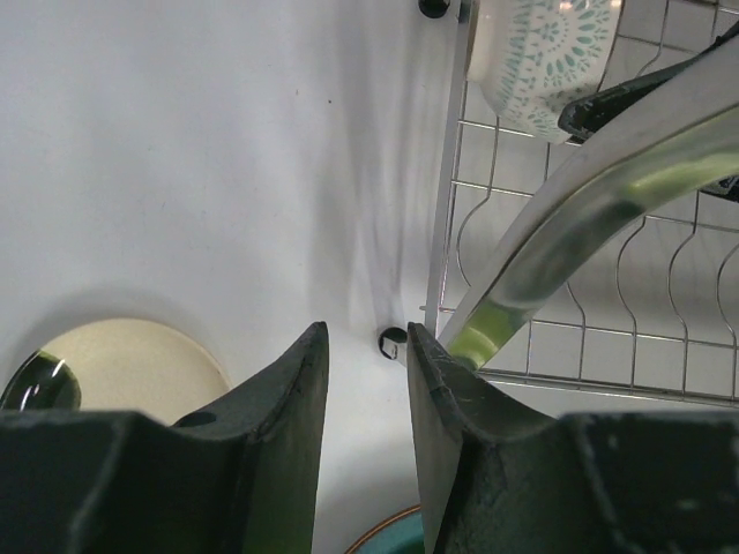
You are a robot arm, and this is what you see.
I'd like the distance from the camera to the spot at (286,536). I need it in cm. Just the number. 7.9
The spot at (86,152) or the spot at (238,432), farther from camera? spot at (86,152)
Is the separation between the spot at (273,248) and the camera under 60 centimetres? yes
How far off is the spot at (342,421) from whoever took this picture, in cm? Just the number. 32.5
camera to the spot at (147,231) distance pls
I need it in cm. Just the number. 31.6
